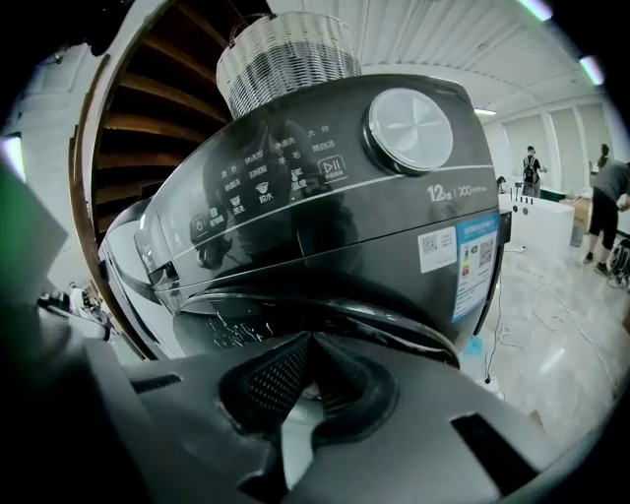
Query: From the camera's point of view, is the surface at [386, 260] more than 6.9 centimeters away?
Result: yes
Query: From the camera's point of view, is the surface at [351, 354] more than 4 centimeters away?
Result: yes
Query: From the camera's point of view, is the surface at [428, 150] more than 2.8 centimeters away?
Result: yes
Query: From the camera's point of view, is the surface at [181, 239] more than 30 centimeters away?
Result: no
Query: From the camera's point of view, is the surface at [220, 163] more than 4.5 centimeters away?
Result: yes
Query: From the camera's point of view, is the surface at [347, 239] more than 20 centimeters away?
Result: no
